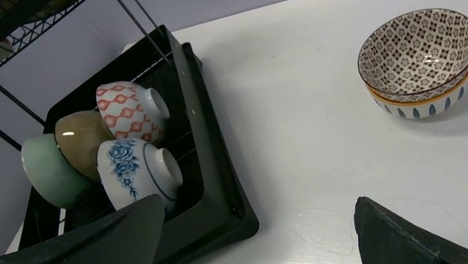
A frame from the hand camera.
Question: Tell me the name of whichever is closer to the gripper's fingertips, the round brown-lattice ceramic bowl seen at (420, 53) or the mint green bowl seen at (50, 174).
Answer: the round brown-lattice ceramic bowl

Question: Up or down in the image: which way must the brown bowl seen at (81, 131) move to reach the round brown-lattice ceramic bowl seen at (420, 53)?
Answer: up

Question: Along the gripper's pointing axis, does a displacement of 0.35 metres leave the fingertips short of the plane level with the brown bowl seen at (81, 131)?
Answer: no

